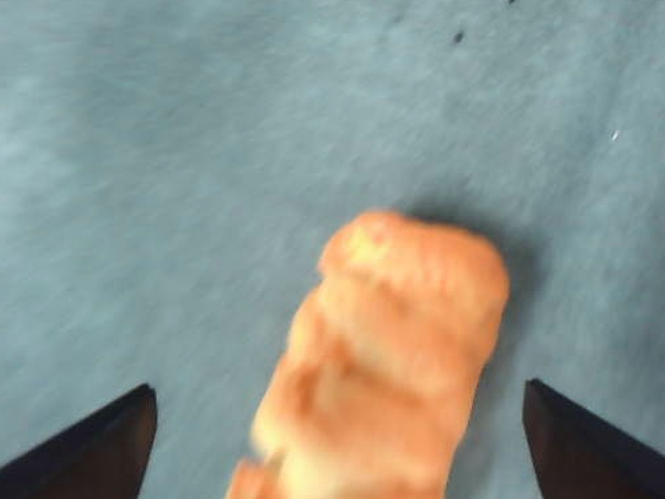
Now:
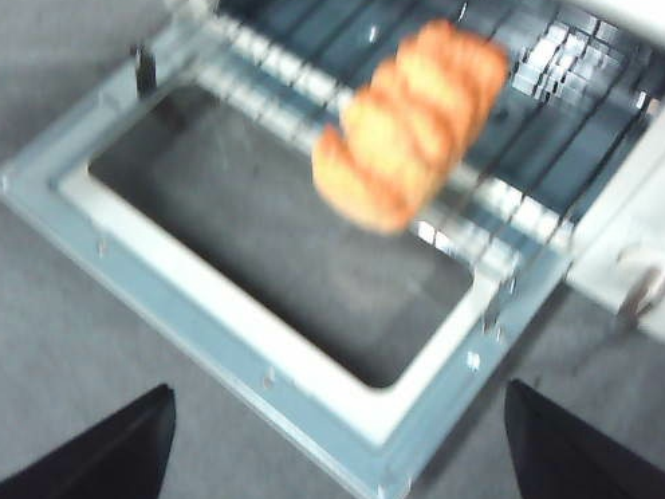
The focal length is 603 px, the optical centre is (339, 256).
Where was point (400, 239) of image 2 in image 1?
out of view
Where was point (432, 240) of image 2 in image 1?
out of view
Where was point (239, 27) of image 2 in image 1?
out of view
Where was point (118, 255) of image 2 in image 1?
out of view
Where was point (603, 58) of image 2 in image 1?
out of view
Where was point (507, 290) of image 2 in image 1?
out of view
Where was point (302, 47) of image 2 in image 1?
out of view
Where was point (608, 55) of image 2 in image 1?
out of view
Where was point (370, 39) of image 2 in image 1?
out of view
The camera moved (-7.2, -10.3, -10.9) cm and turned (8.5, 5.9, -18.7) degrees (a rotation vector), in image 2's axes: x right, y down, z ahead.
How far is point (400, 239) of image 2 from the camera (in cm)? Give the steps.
In image 1: out of view, so can't triangulate
Depth ≈ 37.5 cm
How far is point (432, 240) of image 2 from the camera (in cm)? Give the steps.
In image 1: out of view, so can't triangulate
Depth ≈ 36.3 cm
